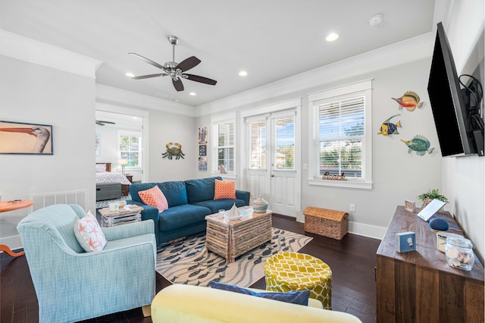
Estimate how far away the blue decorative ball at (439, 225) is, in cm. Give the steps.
Edge pixels: (428, 224), (448, 224)
True size ≈ 14.4 cm
Size in pixels = 448 - 428 = 20 px
Focal length ≈ 200 px
Depth = focal length × true size / size in pixels = 200 × 14.4 / 20 = 144.0 cm
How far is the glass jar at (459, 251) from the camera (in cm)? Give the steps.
Edge pixels: (459, 236), (459, 269)
True size ≈ 16.4 cm
Size in pixels = 269 - 236 = 33 px
Depth = focal length × true size / size in pixels = 200 × 16.4 / 33 = 99.4 cm
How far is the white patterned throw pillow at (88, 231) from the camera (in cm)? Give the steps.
Edge pixels: (82, 217), (99, 251)
True size ≈ 31.3 cm
Size in pixels = √((99 - 82)² + (251 - 217)²) = 38 px
Depth = focal length × true size / size in pixels = 200 × 31.3 / 38 = 164.7 cm
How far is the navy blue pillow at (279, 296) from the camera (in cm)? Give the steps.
Edge pixels: (211, 287), (309, 297)
True size ≈ 36.9 cm
Size in pixels = √((309 - 211)² + (297 - 287)²) = 99 px
Depth = focal length × true size / size in pixels = 200 × 36.9 / 99 = 74.5 cm
